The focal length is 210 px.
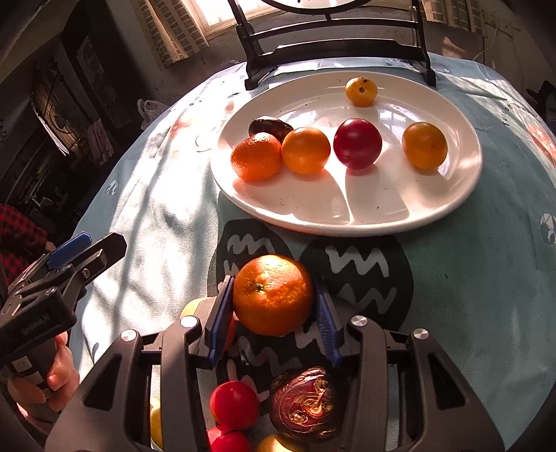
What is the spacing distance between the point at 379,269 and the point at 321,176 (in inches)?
3.42

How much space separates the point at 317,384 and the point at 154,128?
0.486 m

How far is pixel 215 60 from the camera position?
885 millimetres

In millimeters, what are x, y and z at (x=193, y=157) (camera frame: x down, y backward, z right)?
(-91, -258, -109)

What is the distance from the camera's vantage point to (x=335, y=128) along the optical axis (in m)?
0.200

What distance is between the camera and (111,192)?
0.973 feet

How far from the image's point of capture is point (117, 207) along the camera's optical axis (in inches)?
10.37

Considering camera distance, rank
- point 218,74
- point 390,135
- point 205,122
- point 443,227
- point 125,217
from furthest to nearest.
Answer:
point 218,74 > point 205,122 > point 125,217 > point 390,135 > point 443,227

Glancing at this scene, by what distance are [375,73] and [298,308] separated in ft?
0.938

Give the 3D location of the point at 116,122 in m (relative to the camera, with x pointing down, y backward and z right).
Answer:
(-0.837, -1.208, -1.275)

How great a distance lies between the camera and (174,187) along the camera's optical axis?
0.764 feet

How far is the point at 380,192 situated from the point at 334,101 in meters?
0.160

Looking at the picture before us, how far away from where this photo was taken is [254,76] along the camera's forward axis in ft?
1.158

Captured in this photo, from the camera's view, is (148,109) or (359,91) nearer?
(359,91)

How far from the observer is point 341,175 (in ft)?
0.529

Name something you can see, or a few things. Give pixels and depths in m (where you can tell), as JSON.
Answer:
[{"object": "orange plum", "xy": [306, 150], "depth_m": 0.147}, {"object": "red plum", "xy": [358, 143], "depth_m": 0.135}, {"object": "small yellow fruit", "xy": [361, 91], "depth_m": 0.194}, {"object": "white plate", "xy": [462, 195]}, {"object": "dark purple fruit", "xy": [306, 405], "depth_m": 0.073}]

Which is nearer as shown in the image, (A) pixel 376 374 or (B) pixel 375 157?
(A) pixel 376 374

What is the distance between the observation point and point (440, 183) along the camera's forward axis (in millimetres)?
124
